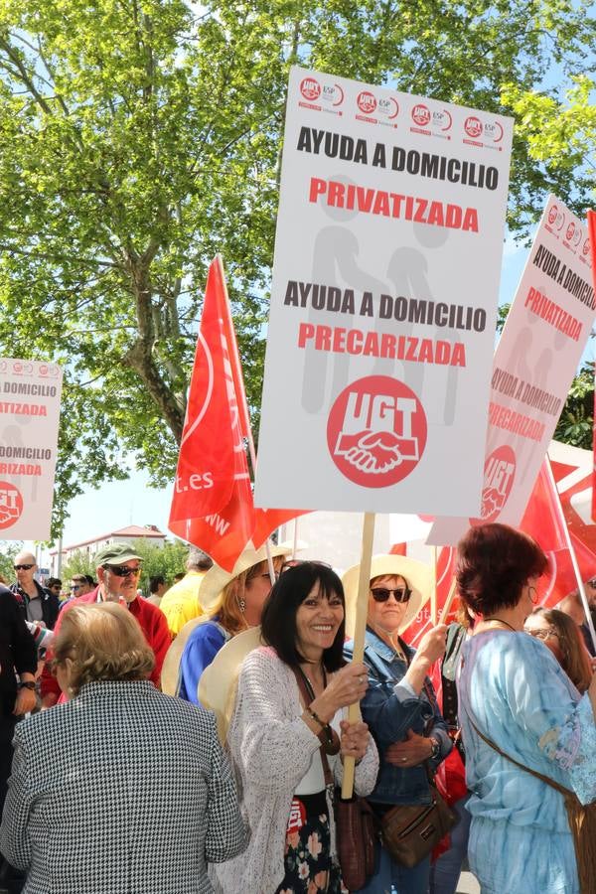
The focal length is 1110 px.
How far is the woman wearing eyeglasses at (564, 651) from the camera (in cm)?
480.5
